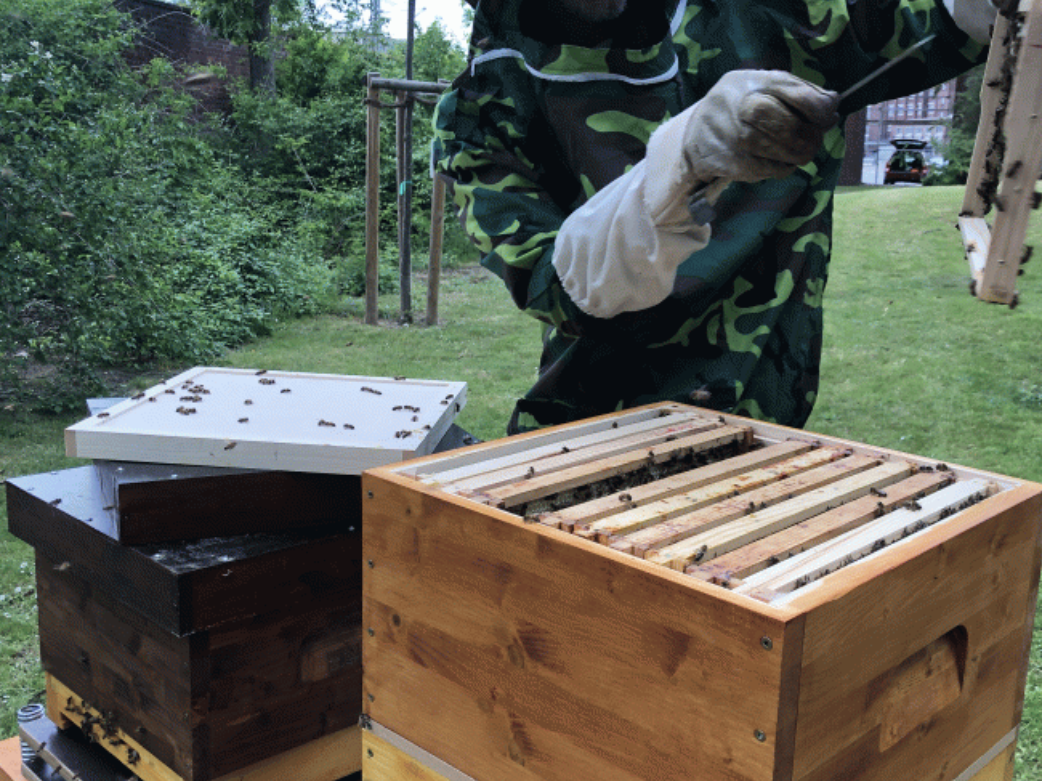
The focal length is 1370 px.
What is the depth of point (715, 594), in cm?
112.6
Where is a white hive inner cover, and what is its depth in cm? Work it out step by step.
Position in the image: (271, 422)
Endpoints: (66, 432), (464, 403)
Span in pixels = √((464 − 66)² + (432 − 403)²) = 399 px
Actual span ≈ 48.2 cm
Depth = focal length × actual span ÷ span in pixels = 1370 × 48.2 ÷ 399 = 165.5 cm
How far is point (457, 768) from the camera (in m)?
1.360
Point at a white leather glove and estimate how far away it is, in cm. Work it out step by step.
Position in the image: (680, 174)
Endpoints: (568, 292), (808, 84)
Span in pixels = √((808 − 568)² + (292 − 84)²) = 318 px
Actual span ≈ 34.0 cm
Depth = focal length × actual span ÷ span in pixels = 1370 × 34.0 ÷ 318 = 146.5 cm
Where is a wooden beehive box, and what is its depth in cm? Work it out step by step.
Position in the image: (196, 647)
Endpoints: (10, 528), (356, 743)
Span in pixels = √((356 − 10)² + (743 − 528)²) = 407 px
Actual span ≈ 48.9 cm
Depth = focal length × actual span ÷ span in pixels = 1370 × 48.9 ÷ 407 = 164.6 cm
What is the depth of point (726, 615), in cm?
112.0
